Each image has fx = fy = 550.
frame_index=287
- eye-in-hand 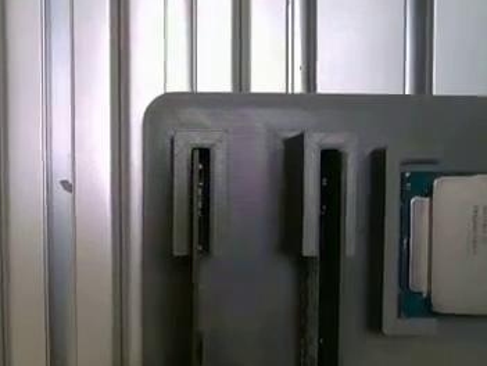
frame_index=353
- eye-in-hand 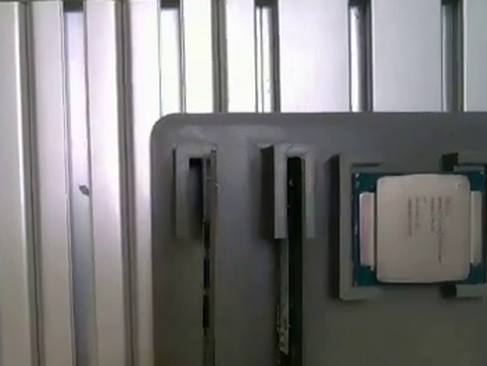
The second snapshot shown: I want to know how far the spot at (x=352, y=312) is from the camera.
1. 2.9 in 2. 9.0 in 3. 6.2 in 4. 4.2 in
2.
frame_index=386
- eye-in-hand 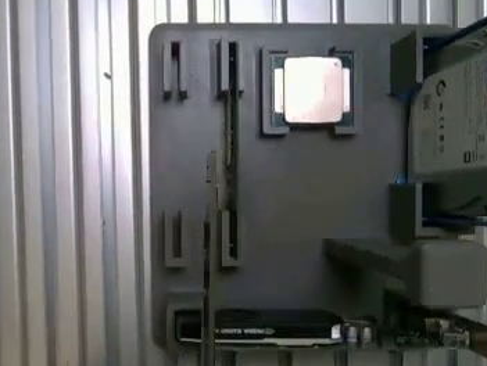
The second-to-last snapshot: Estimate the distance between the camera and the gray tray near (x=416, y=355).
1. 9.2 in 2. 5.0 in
1.
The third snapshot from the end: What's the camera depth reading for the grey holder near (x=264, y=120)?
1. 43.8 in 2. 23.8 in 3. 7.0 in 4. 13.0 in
3.
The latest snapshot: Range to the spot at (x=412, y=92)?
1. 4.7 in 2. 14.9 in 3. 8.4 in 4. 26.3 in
2.
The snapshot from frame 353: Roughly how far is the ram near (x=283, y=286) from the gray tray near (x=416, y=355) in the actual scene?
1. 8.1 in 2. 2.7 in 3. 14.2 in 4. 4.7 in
2.
